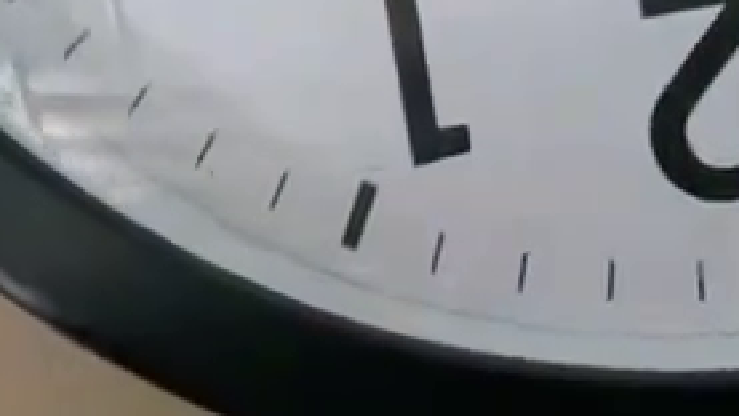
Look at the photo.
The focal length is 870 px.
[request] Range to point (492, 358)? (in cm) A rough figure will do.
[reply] 7 cm.
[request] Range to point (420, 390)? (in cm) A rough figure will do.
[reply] 7 cm.
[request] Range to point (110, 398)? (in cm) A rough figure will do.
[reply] 11 cm.
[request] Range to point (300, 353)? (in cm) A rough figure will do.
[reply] 7 cm.
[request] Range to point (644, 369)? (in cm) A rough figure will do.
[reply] 7 cm.
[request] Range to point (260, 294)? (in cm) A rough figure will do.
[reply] 7 cm.
